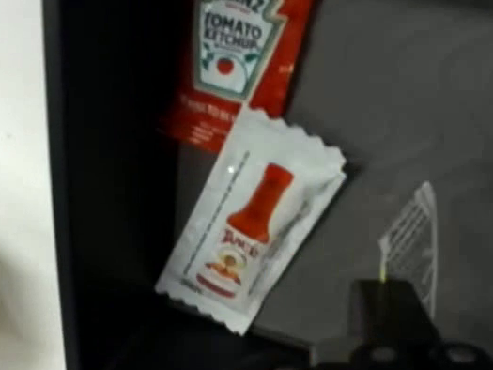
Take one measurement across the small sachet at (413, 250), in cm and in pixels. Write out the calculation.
Real size ≈ 1.6 cm
Edge pixels: (382, 250), (436, 250)
Size in pixels = 436 − 382 = 54 px
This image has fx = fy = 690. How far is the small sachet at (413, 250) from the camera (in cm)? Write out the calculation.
Depth = focal length × real size ÷ size in pixels = 690 × 1.6 ÷ 54 = 20.4 cm
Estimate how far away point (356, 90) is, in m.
0.194
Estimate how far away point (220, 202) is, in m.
0.218
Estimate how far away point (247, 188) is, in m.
0.213
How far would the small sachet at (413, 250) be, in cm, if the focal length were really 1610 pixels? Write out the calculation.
Depth = focal length × real size ÷ size in pixels = 1610 × 1.6 ÷ 54 = 47.7 cm
